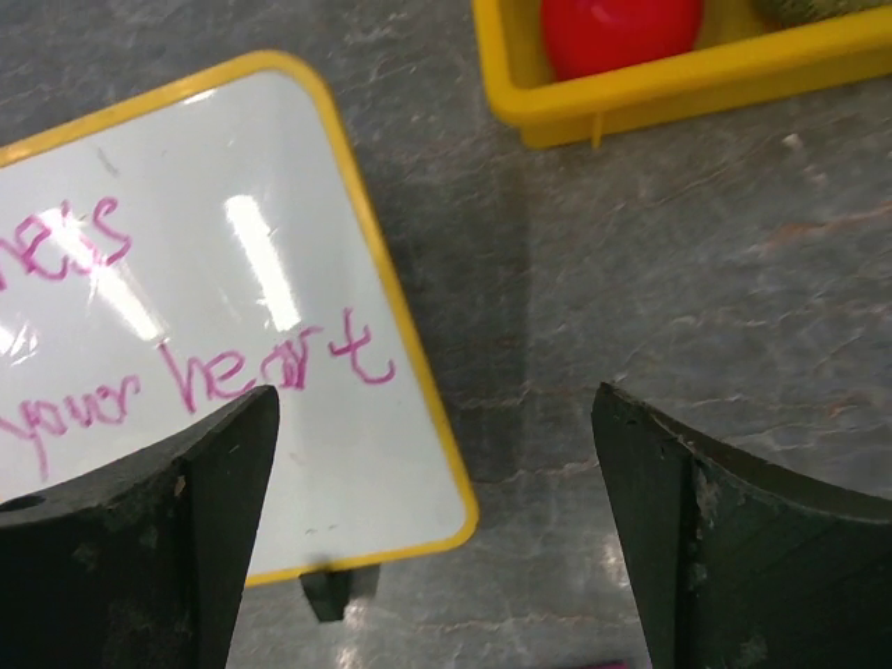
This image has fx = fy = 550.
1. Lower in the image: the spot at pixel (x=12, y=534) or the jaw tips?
the spot at pixel (x=12, y=534)
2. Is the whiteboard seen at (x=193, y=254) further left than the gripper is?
yep
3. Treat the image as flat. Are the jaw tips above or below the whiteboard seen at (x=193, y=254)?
below
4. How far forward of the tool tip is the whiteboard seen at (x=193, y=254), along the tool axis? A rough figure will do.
3 inches
